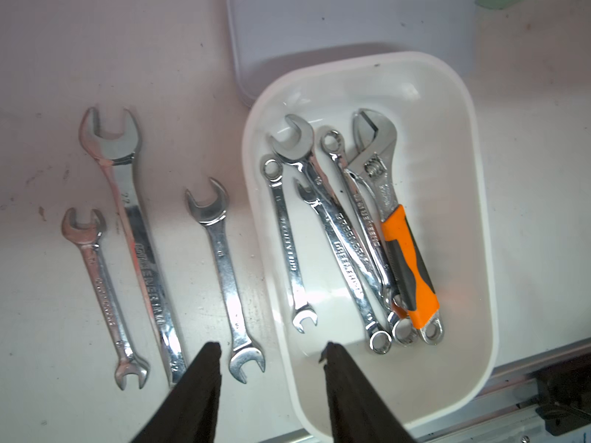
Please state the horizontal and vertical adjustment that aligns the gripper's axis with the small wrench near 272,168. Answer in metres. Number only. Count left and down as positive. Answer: (-0.001, -0.026)
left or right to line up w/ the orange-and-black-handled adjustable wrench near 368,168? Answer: right
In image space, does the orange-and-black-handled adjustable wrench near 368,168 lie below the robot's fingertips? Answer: no
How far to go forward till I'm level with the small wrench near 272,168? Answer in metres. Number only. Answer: 0.151
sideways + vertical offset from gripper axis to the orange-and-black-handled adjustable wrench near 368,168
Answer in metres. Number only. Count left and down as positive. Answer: (-0.086, -0.026)
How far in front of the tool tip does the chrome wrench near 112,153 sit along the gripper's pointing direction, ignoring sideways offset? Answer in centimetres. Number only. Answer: 13.5
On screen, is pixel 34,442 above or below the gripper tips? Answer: below
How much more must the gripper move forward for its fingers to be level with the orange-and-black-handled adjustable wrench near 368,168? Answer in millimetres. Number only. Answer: 153
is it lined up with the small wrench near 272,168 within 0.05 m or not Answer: yes
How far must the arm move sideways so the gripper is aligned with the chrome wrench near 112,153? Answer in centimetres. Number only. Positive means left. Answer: 12.6
